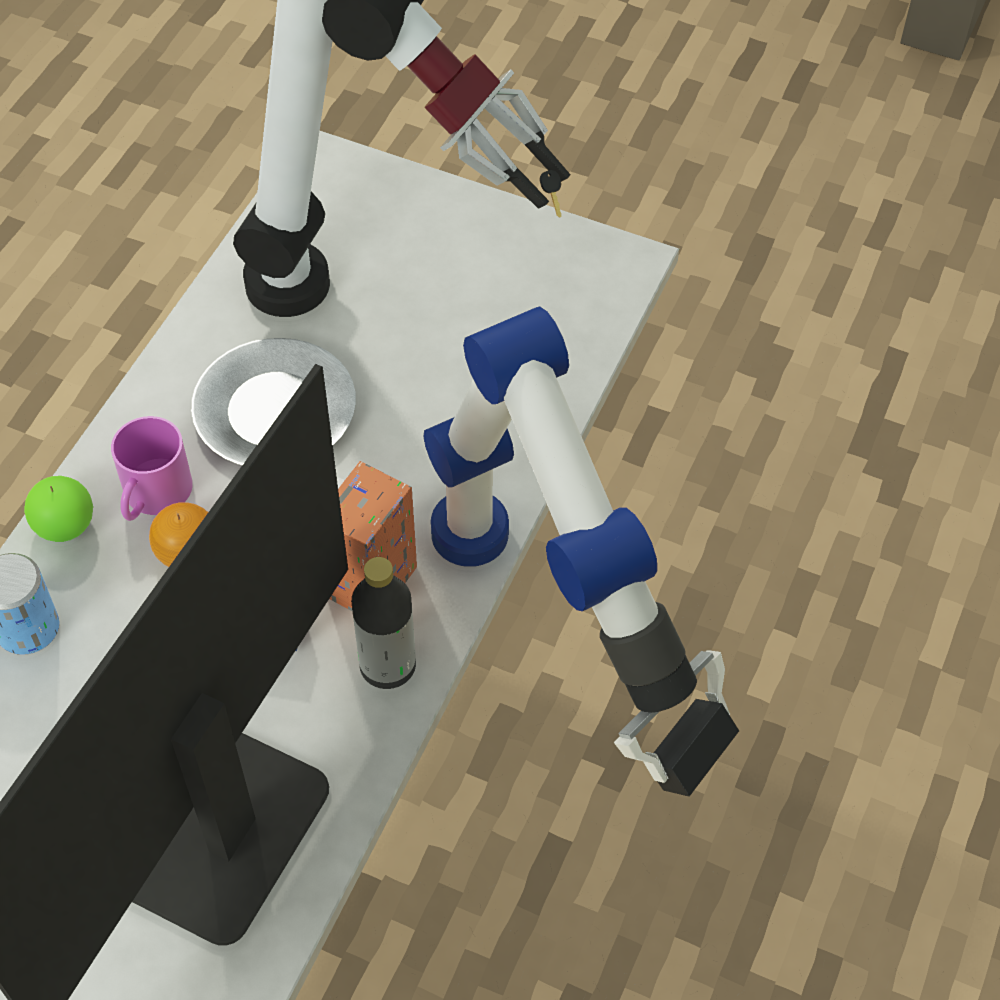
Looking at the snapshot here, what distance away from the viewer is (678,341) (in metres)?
3.40

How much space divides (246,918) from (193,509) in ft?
1.60

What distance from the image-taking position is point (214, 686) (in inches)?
66.61

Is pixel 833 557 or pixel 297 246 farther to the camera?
pixel 833 557

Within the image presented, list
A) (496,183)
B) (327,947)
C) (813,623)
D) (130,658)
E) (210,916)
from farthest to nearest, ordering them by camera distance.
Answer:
(813,623) → (327,947) → (496,183) → (210,916) → (130,658)

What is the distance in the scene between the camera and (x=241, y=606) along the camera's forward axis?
1.68m

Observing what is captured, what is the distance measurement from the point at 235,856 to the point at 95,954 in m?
0.22

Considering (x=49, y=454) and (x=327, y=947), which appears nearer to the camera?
(x=327, y=947)

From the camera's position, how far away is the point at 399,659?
6.346 feet

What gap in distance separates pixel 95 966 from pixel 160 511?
53.0cm

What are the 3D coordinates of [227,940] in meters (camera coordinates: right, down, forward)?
(-0.283, 0.458, 1.805)

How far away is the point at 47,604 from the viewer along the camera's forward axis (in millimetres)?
1969

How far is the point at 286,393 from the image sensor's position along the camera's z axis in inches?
87.18

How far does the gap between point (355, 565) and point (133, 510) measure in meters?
0.32

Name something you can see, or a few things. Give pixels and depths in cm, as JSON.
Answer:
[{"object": "plate", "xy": [262, 391], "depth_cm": 221.6}, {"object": "monitor", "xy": [180, 732], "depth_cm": 164.0}]

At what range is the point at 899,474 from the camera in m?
3.22

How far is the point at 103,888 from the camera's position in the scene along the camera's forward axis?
163.0cm

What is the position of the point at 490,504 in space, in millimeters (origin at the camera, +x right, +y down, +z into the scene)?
(-11, 5, 2025)
